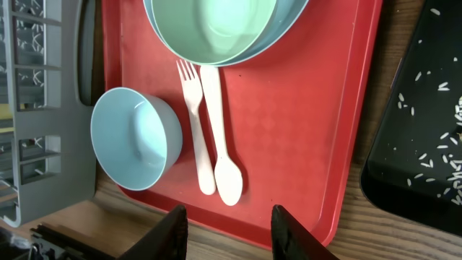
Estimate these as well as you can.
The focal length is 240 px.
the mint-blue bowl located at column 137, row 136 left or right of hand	Left
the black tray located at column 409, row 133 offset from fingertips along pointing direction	10.2 cm
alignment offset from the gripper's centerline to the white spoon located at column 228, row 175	0.1 cm left, 8.4 cm down
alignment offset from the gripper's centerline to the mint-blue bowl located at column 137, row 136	12.6 cm left, 6.9 cm down
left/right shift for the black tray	14.9 cm right
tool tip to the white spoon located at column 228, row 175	16.6 cm
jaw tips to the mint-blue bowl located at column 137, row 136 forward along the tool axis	21.4 cm
